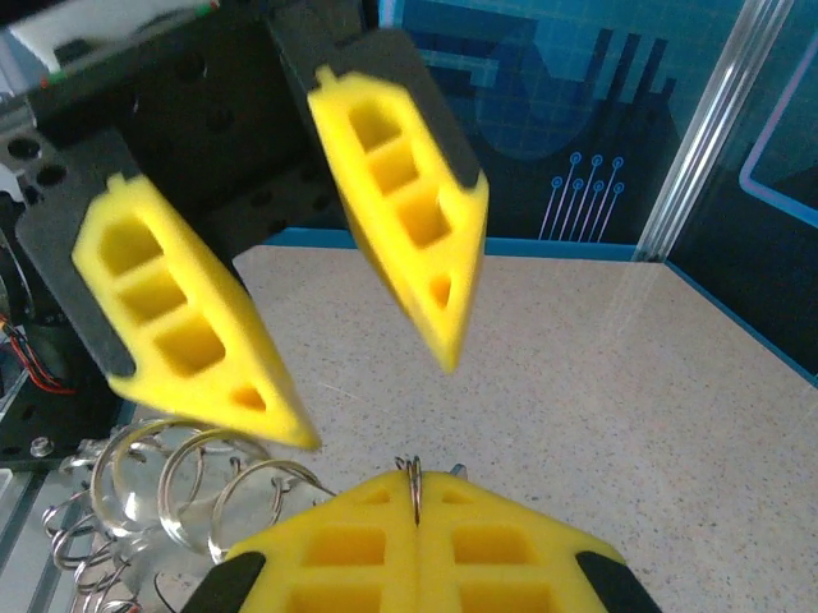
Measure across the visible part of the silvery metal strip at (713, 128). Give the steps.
Actual span ≈ 5.3 cm
Opposite edges: (693, 119), (726, 135)
Apparent span = √((726 − 693)² + (135 − 119)²) = 37 px
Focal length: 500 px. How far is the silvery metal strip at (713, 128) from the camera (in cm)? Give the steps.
Distance = focal length × actual span / apparent span = 500 × 5.3 / 37 = 71.6 cm
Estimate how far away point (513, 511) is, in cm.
7.4
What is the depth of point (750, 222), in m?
0.699
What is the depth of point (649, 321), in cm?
63.4
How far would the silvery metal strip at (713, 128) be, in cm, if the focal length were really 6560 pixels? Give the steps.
Distance = focal length × actual span / apparent span = 6560 × 5.3 / 37 = 939.7 cm
